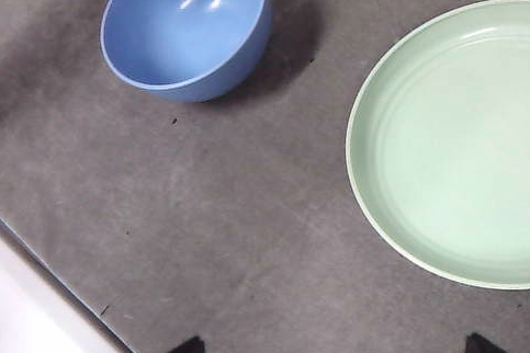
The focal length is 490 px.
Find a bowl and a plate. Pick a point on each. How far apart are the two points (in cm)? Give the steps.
Bowl: at (183, 33), depth ≈ 42.3 cm
Plate: at (512, 135), depth ≈ 33.2 cm
Difference across the image ≈ 26.9 cm
Depth difference = 42.3 - 33.2 = 9.1 cm
Total distance = √(difference across the image² + depth difference²) = √(26.9² + 9.1²) = 28.4 cm
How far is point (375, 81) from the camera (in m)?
0.347
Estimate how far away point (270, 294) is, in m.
0.338
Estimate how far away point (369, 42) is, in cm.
38.4
